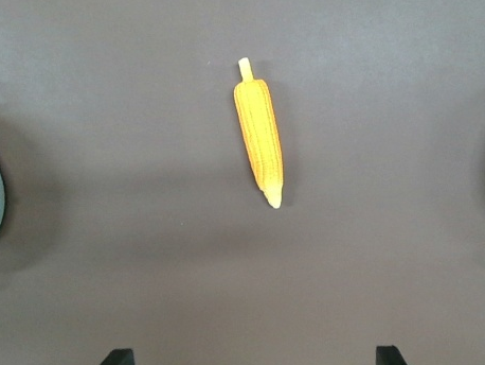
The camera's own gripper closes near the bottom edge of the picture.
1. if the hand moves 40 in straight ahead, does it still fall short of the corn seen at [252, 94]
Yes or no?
no
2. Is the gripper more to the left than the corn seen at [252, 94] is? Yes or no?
no
